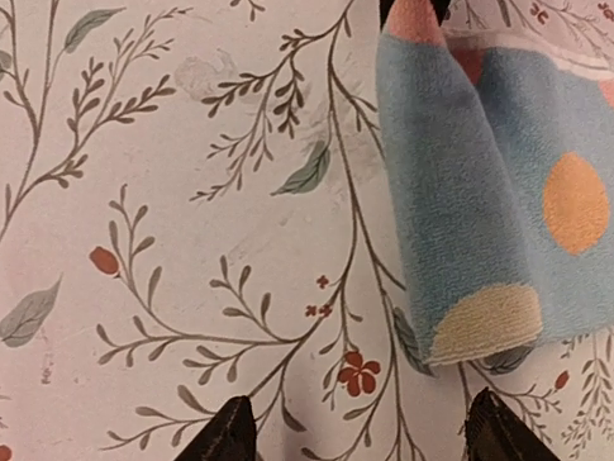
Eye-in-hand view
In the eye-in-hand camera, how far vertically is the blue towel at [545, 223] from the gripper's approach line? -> 1.0 centimetres up in the tool frame.
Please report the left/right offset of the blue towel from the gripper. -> 7.2 centimetres to the right, roughly.
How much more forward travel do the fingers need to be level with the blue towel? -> 7.4 centimetres.
